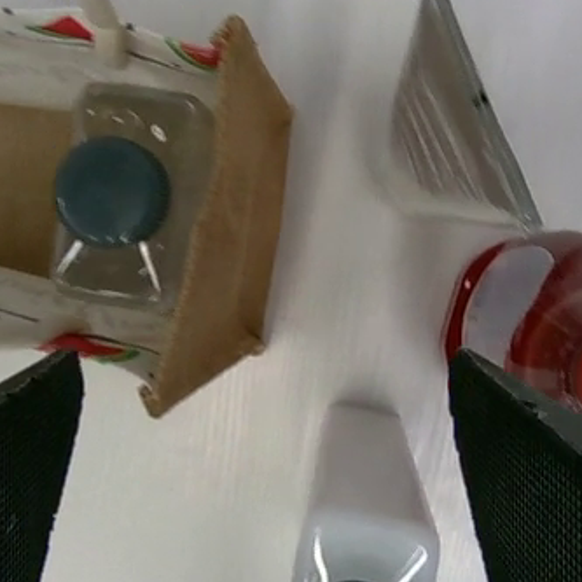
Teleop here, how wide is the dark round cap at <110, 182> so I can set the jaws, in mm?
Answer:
Approx. 35 mm
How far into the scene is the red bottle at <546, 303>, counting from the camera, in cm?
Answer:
Approx. 22.9 cm
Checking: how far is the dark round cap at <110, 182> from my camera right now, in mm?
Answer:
Approx. 213 mm
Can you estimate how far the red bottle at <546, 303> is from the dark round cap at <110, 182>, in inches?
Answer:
Approx. 5.8 in
